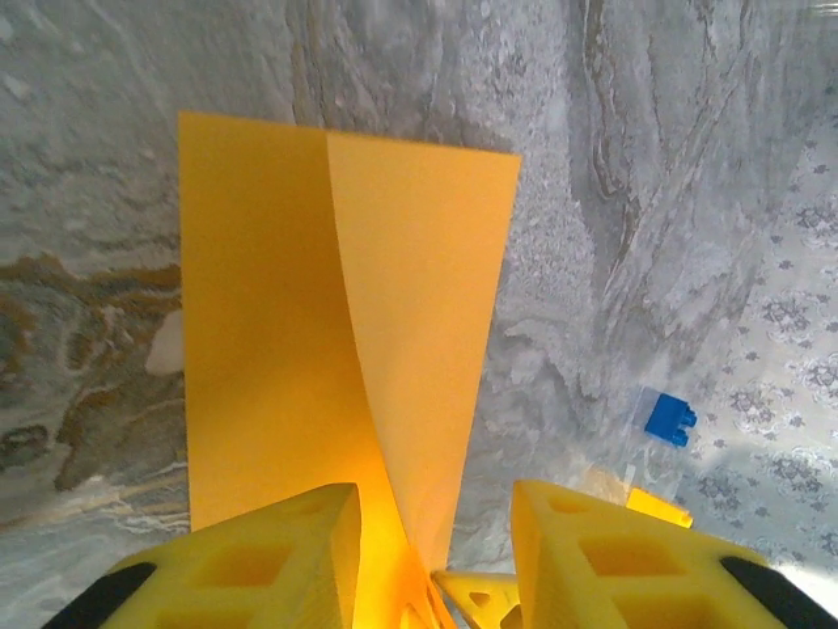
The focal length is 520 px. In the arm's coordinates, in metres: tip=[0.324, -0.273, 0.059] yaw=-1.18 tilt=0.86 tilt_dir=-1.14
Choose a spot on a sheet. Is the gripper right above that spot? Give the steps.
Sheet: at (329, 329)
Where the gripper would land: (294, 418)
Offset right in the picture ≈ 0.011 m
Offset up in the picture ≈ 0.019 m
Picture right, in the arm's axes = (cos(yaw), sin(yaw)) = (cos(-1.18), sin(-1.18)) = (0.381, -0.925)
Picture up, in the arm's axes = (-sin(yaw), cos(yaw)) = (0.925, 0.381)
Move = offset right · picture right + offset up · picture up = 0.011 · (0.381, -0.925) + 0.019 · (0.925, 0.381) = (0.022, -0.003) m
New position = tip + move = (0.324, -0.273) + (0.022, -0.003) = (0.346, -0.276) m
Length of the move = √(0.022² + (-0.003)²) = 0.022 m
Lined up (within 0.02 m)? 0.022 ≥ 0.02, so no
